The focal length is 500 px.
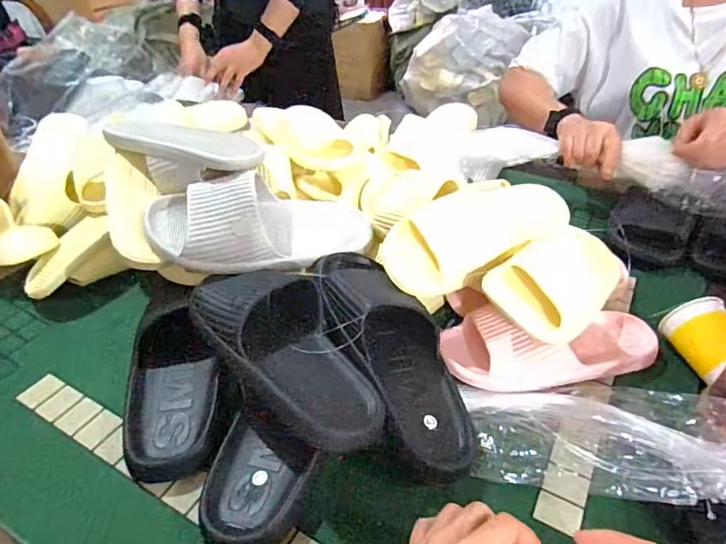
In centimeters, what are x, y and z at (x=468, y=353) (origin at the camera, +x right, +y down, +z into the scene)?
(12.0, 9.2, 56.2)

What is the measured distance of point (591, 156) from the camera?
755mm

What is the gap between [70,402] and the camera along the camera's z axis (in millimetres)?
529

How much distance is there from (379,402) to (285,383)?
91 mm

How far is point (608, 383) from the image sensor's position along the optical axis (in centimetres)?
54.1

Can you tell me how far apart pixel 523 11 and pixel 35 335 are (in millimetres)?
2530

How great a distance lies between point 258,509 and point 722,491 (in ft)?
1.242

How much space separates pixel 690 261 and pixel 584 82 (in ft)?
1.384

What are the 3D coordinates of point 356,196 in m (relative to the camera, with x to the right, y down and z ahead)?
(-0.009, -0.102, 0.673)

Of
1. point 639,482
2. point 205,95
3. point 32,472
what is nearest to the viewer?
point 639,482

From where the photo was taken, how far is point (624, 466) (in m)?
0.441

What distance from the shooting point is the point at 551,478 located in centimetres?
45.8

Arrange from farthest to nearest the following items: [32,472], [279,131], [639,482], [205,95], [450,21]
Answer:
1. [450,21]
2. [205,95]
3. [279,131]
4. [32,472]
5. [639,482]

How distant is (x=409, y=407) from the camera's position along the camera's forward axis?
48.4 cm

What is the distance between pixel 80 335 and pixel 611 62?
0.954 metres

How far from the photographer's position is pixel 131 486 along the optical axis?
45.9 centimetres

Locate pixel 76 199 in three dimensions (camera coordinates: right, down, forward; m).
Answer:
(-0.415, -0.105, 0.724)

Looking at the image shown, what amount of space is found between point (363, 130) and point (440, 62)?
1823mm

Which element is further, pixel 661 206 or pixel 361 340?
pixel 661 206

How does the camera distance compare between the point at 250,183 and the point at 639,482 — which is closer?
the point at 639,482

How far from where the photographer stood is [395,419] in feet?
1.545

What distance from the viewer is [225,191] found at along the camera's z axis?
0.566m

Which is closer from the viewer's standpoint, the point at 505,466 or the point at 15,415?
the point at 505,466
